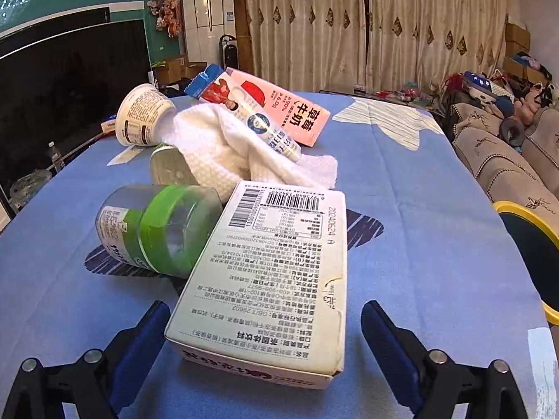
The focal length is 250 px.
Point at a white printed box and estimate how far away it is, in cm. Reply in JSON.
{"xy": [272, 271], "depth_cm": 11.6}
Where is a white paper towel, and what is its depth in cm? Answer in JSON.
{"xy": [234, 152], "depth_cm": 18.1}
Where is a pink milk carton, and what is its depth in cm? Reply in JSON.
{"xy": [284, 107], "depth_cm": 23.8}
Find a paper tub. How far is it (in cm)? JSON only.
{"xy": [140, 115], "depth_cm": 26.0}
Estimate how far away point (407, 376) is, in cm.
6.4
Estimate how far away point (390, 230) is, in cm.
17.5
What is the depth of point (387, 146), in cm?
28.6
